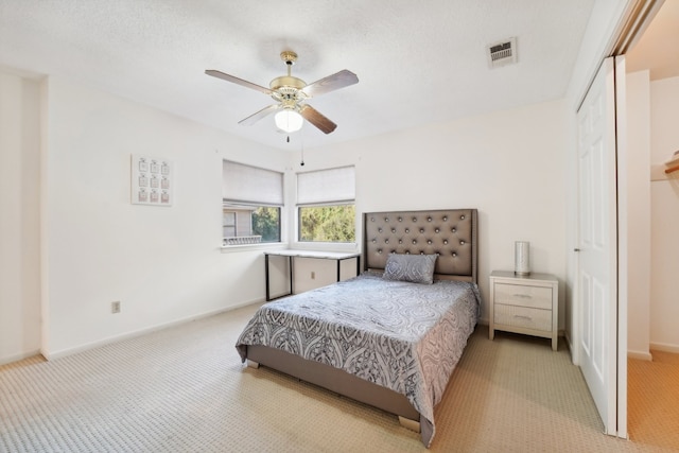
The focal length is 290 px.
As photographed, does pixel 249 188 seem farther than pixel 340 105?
Yes

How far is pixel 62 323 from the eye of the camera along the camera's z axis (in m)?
2.47

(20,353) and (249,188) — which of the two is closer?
(20,353)

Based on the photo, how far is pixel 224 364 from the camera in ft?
7.80

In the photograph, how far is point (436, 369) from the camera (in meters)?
1.68

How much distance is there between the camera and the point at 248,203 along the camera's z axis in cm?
418

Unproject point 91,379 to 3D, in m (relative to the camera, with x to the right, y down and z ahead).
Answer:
(-1.82, 1.12, 2.13)

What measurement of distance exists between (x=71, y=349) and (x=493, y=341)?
12.5 ft

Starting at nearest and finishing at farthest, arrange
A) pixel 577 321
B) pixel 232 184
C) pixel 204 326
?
pixel 577 321 < pixel 204 326 < pixel 232 184

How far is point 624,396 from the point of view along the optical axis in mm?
1495

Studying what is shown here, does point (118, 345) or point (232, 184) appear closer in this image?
point (118, 345)

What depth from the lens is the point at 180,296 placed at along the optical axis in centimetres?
332

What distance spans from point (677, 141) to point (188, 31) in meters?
3.86

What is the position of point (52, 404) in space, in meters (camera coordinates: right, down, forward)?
(-1.82, 1.13, 1.84)

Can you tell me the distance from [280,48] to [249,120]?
26.1 inches

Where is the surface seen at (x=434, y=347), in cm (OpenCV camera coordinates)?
(57, 73, 175)

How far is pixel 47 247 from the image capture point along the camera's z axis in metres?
2.41

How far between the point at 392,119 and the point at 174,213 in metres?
2.70

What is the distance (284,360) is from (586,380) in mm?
2113

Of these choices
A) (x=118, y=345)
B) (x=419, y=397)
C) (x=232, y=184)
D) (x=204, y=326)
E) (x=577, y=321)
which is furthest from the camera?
(x=232, y=184)

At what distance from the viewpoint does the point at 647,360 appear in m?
2.35

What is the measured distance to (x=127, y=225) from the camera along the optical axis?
2865 mm

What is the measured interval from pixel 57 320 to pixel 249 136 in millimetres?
2795
